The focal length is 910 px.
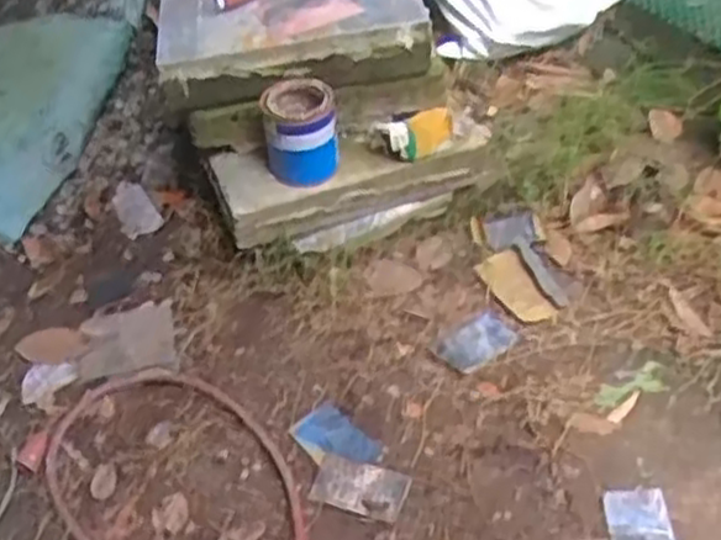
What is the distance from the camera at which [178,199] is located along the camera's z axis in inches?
59.72

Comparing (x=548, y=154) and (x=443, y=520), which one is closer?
(x=443, y=520)

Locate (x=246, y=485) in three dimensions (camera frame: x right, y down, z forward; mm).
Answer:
(-143, 269, 1131)

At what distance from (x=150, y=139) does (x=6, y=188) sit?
27.2cm

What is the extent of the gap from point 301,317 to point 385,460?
0.874ft

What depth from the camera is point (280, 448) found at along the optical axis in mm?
1171

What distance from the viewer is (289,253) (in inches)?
52.85

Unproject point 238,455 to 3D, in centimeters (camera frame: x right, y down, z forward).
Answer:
(-15.6, 23.8, 115.7)

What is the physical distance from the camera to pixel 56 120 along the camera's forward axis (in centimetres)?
169.9

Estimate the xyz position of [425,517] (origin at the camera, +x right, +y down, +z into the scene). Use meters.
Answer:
(0.076, 0.293, 1.086)

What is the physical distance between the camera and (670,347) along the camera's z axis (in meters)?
1.29

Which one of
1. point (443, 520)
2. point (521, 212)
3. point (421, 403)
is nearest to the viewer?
point (443, 520)

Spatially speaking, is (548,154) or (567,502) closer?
(567,502)

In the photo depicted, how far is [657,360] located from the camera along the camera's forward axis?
4.175 feet

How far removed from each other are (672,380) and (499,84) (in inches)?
28.25

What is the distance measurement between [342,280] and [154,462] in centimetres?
39.1

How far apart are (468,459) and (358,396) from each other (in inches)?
6.76

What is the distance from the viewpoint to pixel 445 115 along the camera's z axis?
1.38 m

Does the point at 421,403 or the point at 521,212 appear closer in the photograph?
the point at 421,403

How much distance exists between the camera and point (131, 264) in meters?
1.46

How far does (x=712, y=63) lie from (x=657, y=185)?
33.3 centimetres

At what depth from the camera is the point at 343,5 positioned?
55.49 inches

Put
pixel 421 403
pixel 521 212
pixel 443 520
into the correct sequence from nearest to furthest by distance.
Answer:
pixel 443 520
pixel 421 403
pixel 521 212
